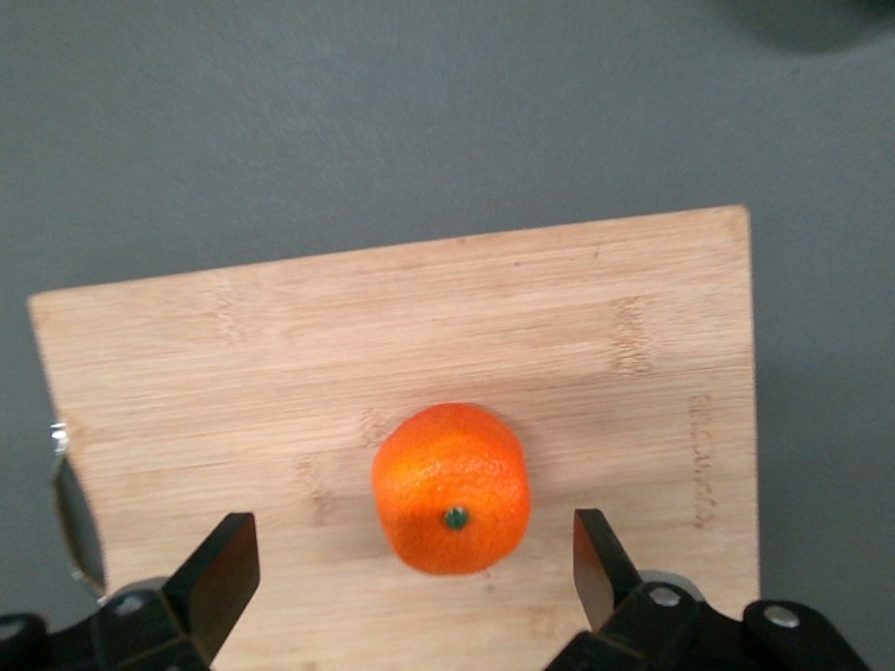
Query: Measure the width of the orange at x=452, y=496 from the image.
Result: I'd put it at 61 millimetres.
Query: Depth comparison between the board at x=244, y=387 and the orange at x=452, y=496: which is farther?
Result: It's the board.
